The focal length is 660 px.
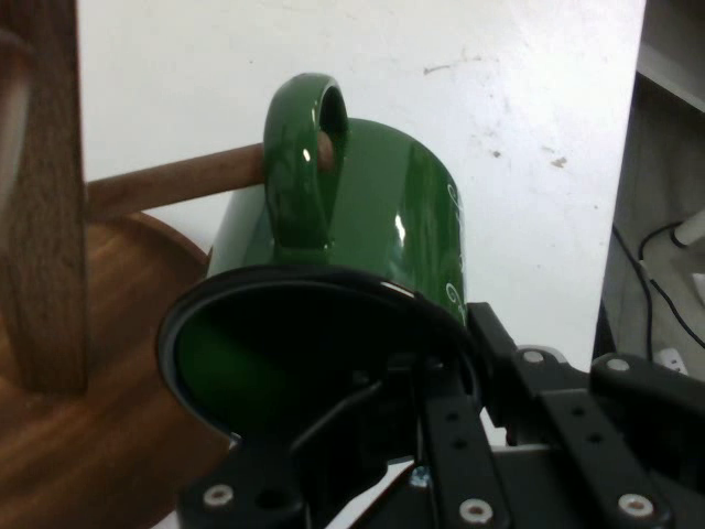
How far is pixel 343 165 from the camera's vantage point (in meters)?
0.181

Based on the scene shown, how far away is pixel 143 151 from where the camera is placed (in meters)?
0.336

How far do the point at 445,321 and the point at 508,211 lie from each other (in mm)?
261

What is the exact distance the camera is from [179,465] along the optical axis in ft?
0.878

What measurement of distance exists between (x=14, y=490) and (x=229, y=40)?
261mm

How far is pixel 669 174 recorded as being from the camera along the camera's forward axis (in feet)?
4.427

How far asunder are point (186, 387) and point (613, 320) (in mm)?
1063

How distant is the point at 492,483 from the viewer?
0.101 m

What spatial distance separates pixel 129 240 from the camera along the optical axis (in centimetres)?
29.5

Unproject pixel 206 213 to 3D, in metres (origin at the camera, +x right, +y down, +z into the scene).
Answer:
(-0.073, -0.025, 0.333)

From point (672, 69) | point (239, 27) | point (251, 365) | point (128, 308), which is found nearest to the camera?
point (251, 365)

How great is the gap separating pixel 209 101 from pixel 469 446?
0.965 ft

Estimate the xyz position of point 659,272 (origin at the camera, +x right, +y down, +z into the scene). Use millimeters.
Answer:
(555, 16, 1219)

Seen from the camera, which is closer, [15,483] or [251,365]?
[251,365]

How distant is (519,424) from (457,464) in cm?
4.3

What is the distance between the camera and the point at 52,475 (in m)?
0.250

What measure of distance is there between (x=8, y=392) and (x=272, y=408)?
118 mm

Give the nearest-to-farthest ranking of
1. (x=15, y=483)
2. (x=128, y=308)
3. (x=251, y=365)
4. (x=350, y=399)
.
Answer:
1. (x=350, y=399)
2. (x=251, y=365)
3. (x=15, y=483)
4. (x=128, y=308)

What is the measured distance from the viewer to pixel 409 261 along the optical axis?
0.162 meters

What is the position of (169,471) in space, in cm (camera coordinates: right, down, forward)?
(-7.2, 8.2, 26.4)

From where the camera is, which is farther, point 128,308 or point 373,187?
point 128,308

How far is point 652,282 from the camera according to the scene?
3.942ft

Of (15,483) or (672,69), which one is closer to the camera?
(15,483)
